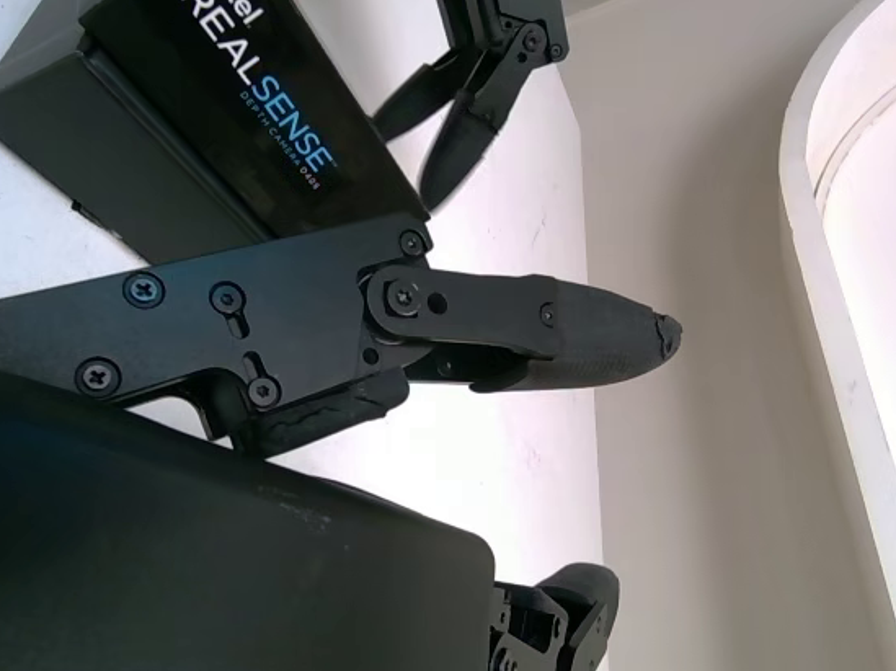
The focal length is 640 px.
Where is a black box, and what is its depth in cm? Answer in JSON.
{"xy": [186, 110], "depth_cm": 14.8}
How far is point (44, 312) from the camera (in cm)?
6.4
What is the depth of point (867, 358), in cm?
68.7
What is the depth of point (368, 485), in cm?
27.5
